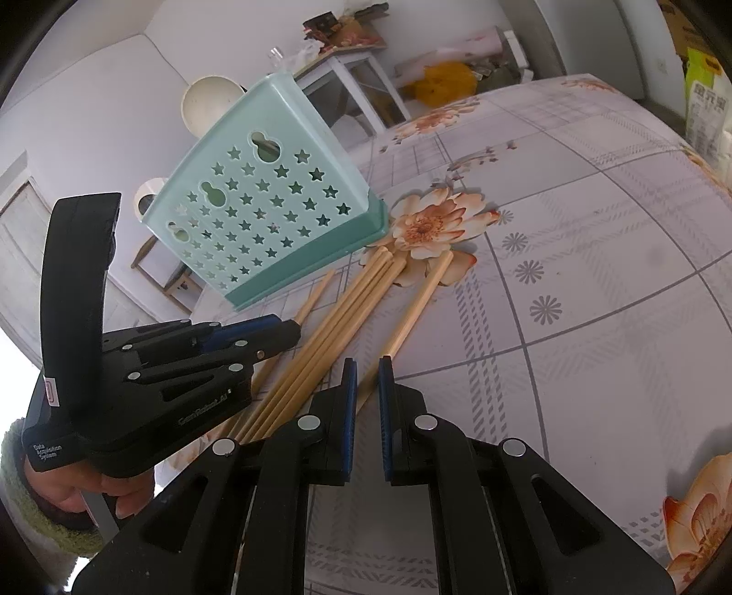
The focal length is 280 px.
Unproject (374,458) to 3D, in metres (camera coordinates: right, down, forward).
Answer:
(0.000, 0.071, 0.113)

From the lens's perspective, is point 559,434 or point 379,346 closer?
point 559,434

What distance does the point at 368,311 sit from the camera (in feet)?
0.568

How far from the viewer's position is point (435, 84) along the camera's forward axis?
121.5 centimetres

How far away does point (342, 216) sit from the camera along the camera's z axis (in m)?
0.217

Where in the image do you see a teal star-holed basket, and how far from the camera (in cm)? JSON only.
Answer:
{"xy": [270, 211], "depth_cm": 21.2}

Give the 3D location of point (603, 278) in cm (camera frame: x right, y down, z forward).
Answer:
(11.1, -1.1, 10.3)

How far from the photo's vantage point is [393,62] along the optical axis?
151.5 centimetres

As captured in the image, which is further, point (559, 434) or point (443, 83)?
point (443, 83)

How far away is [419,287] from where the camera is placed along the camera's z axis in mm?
168

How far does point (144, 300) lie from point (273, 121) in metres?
2.062

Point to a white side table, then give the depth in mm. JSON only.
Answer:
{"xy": [357, 87], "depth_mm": 768}

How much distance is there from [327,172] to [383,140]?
11.35 inches

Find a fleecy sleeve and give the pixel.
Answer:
(28, 494)

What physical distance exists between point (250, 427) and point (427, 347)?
0.121 m

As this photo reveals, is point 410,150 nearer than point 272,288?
No

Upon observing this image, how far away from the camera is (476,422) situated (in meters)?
0.102

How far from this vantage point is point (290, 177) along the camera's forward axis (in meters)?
0.191

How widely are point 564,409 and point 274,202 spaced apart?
0.230 m

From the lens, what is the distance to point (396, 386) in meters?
0.104
